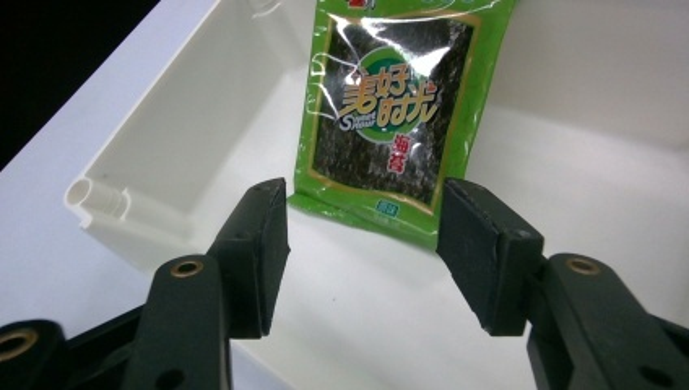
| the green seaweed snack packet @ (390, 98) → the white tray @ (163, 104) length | 141 mm |
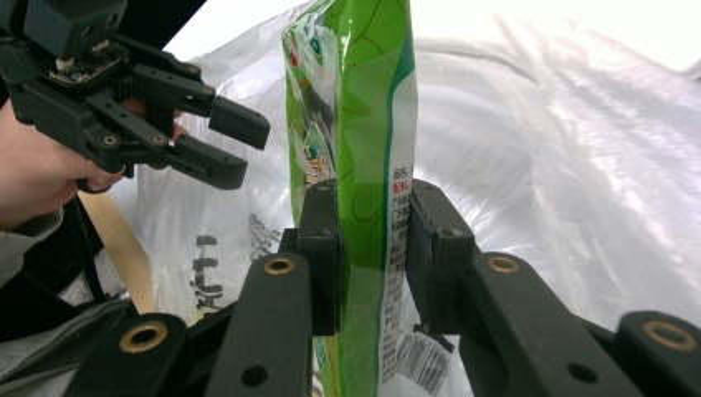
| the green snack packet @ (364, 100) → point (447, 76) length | 203 mm |
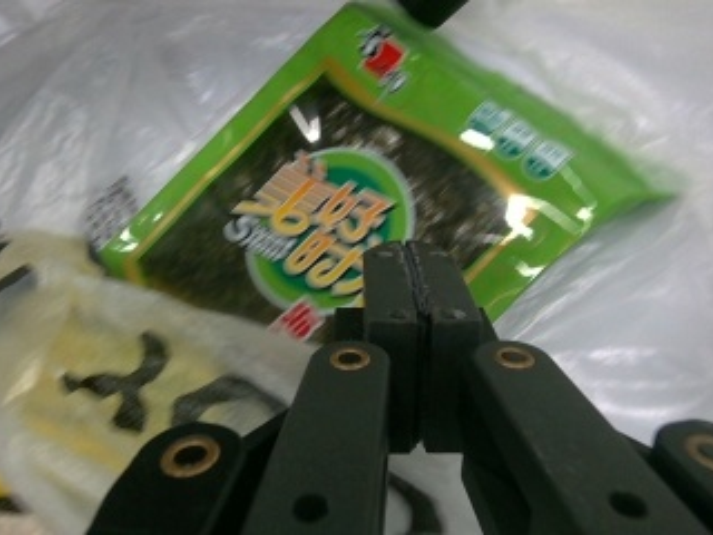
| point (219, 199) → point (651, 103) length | 134 mm |
